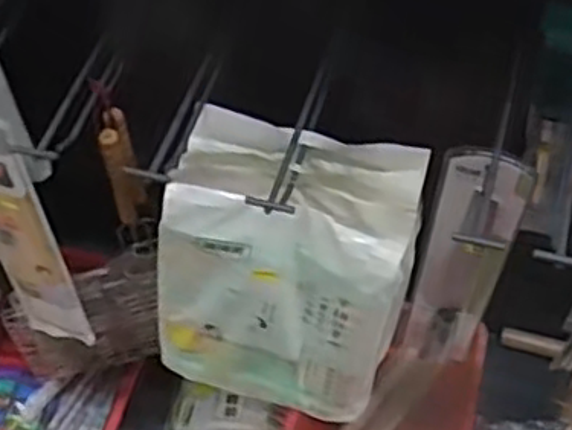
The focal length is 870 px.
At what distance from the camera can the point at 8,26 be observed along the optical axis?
831 millimetres

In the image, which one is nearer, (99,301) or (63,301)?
(63,301)

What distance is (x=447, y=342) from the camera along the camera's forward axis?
96.0cm

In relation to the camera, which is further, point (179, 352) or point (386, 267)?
point (179, 352)

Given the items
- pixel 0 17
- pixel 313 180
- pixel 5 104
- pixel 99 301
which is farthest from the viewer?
pixel 99 301

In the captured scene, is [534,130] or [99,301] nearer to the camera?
[534,130]

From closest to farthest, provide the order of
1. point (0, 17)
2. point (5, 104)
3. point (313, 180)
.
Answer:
1. point (313, 180)
2. point (0, 17)
3. point (5, 104)

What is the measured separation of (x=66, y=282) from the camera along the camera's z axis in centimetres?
91.9

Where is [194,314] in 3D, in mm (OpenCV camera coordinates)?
(-89, 98, 848)

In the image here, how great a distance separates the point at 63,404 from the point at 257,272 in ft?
2.06

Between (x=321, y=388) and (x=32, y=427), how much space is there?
1.832 ft

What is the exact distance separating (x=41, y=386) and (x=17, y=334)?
208mm

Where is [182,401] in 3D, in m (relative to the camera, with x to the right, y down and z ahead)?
(-0.156, 0.280, 1.296)

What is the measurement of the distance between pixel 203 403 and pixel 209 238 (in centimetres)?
59.5

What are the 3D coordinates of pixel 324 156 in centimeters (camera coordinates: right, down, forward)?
(3.2, -4.9, 73.6)

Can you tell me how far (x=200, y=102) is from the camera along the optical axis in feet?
2.47

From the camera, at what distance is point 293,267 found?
2.538 ft

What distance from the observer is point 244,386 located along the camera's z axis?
3.020ft

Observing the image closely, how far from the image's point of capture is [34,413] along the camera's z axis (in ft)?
4.10

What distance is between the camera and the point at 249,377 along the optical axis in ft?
2.97

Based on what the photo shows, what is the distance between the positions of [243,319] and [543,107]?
381mm

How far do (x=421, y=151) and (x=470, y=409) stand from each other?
599 millimetres

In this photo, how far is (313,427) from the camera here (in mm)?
1231
